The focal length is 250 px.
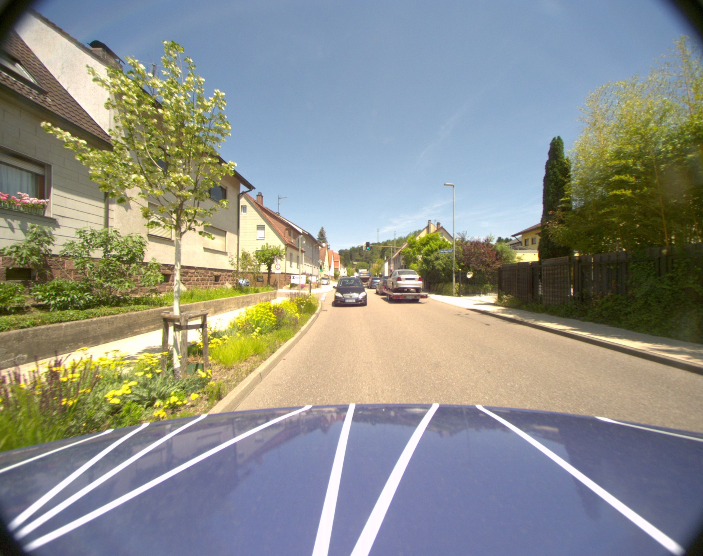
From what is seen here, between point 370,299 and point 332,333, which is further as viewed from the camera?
point 370,299

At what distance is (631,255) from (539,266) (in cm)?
327

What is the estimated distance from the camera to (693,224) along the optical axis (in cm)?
509

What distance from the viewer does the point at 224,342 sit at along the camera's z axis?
4.94 metres

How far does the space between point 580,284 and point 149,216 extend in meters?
10.7

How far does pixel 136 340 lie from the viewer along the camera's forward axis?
6019mm

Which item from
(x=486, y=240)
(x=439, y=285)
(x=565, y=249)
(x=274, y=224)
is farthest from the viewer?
(x=274, y=224)

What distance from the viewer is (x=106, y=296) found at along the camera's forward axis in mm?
6689

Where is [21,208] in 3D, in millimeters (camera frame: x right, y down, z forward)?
(-7791, -1696, 5800)

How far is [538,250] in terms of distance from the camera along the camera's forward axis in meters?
10.2

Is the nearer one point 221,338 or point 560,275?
point 221,338

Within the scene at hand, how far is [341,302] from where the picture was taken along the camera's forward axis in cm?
1292

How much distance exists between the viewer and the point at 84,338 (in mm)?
4907

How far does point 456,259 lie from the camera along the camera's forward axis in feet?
64.4

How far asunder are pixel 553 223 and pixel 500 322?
468 cm

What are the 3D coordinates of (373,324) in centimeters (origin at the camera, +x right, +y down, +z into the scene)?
(73, 156, 871)

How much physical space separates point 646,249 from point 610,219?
4.17 feet

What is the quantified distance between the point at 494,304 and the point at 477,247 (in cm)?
656

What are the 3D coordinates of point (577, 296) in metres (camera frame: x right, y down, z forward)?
(7.06, 0.50, 7.74)

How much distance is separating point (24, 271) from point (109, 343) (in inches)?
100

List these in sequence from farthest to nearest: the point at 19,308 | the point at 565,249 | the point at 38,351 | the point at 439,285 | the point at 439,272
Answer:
the point at 439,285, the point at 439,272, the point at 565,249, the point at 19,308, the point at 38,351

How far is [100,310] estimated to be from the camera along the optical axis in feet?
21.5

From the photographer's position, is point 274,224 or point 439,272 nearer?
point 439,272
